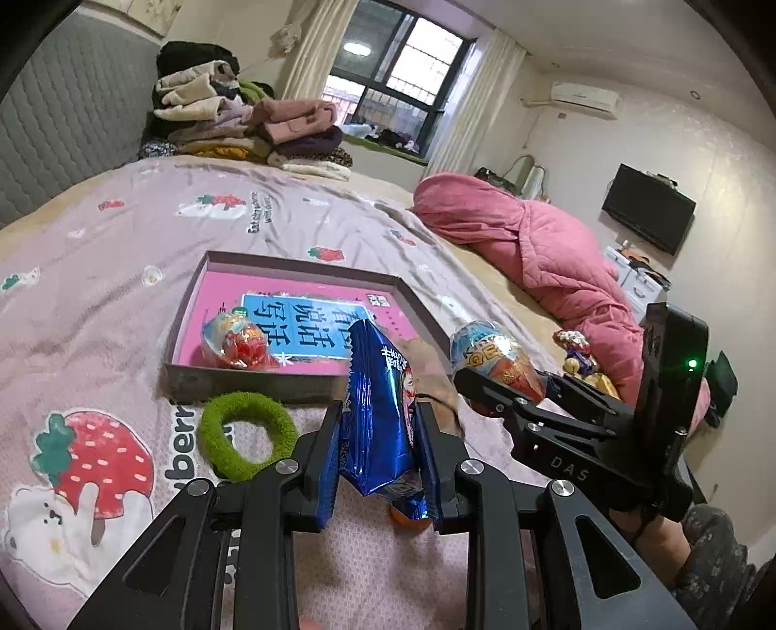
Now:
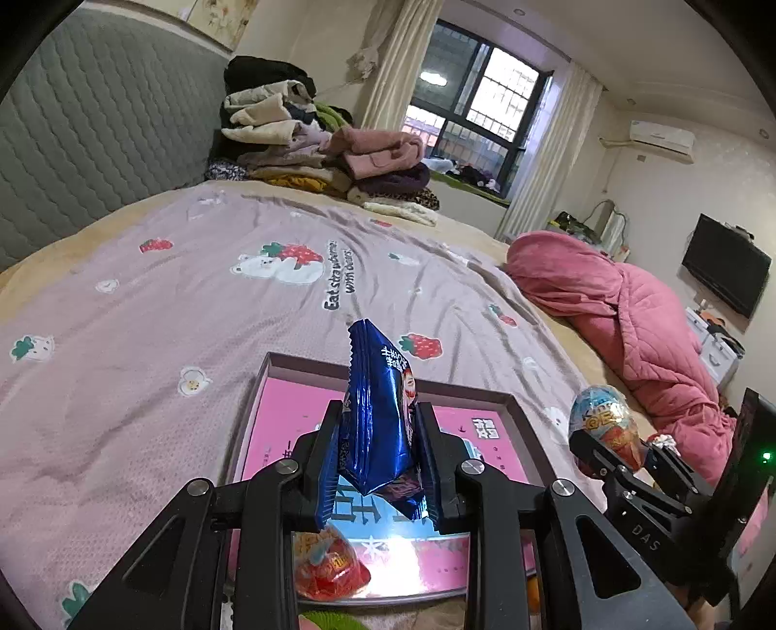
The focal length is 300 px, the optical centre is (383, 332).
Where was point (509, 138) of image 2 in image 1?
[429, 102]
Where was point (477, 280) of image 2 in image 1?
[381, 215]
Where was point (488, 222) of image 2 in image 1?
[406, 179]
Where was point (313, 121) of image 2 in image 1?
[236, 97]
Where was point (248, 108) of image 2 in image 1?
[177, 89]
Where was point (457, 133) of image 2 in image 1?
[376, 99]
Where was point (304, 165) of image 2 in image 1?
[228, 137]
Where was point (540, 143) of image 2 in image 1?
[458, 104]
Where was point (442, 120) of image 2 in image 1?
[362, 88]
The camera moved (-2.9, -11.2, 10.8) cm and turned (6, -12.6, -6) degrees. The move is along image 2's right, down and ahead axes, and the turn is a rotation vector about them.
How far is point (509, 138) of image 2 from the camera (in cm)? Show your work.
Same point in image 1: (429, 102)
Lens distortion: too large to triangulate
Estimated depth ≈ 281.6 cm
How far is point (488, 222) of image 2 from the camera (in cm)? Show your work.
Same point in image 1: (406, 179)
Lens distortion: too large to triangulate
Estimated depth ≈ 281.7 cm
